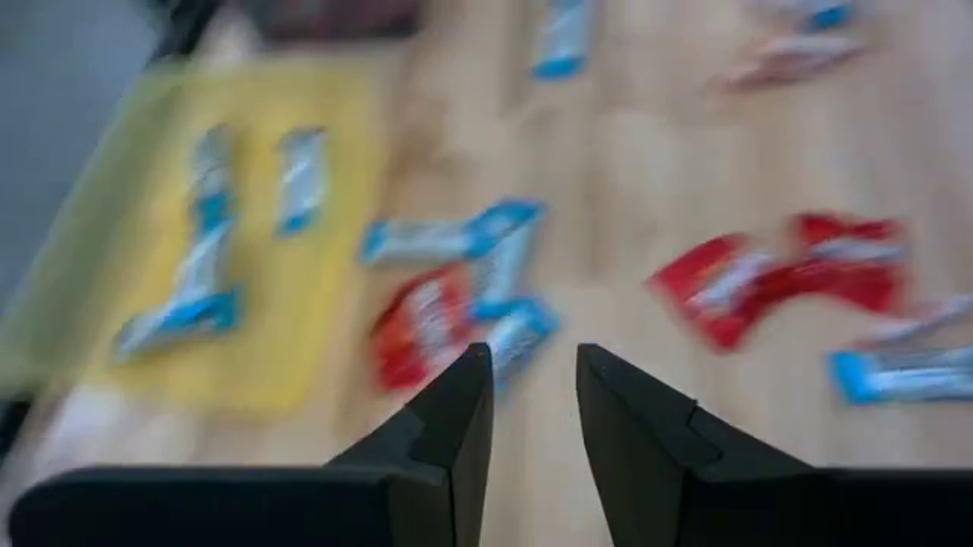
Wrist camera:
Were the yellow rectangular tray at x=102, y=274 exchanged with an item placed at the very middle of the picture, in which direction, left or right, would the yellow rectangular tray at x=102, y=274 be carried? right
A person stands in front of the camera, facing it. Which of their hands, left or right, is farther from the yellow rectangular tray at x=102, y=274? left
